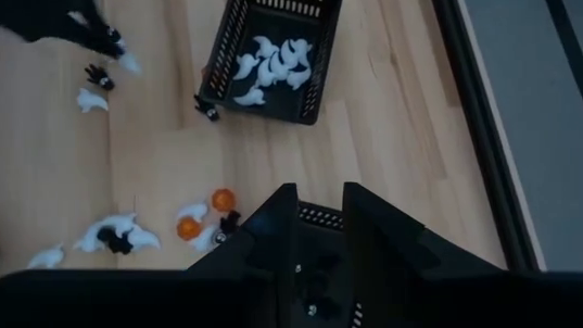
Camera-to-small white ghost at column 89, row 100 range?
0.374 meters
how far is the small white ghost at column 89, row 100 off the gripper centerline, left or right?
0.217 meters to the left
